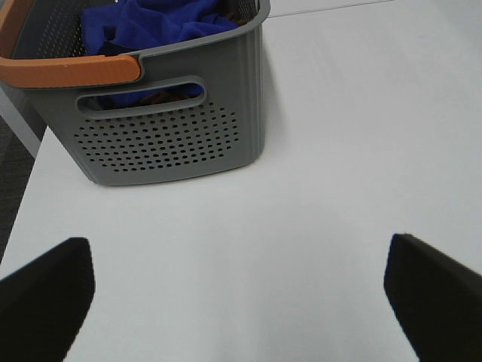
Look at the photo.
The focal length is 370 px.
Question: Distance the end effector must still advance to draw level with the grey perforated basket at (x=173, y=135)? Use a full sentence.
Answer: For the fingertips to be even with the grey perforated basket at (x=173, y=135), the arm must advance 275 mm.

Question: The grey perforated basket at (x=173, y=135) sideways from the fingers: how far? Use a full sentence.
Answer: Relative to the jaws, the side-to-side position of the grey perforated basket at (x=173, y=135) is 65 mm to the left.

